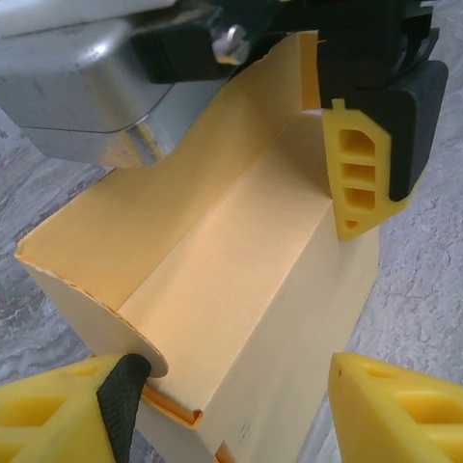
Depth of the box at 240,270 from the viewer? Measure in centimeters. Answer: 11.6 centimetres
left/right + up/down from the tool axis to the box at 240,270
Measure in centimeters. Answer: right by 0.3 centimetres, up by 1.1 centimetres
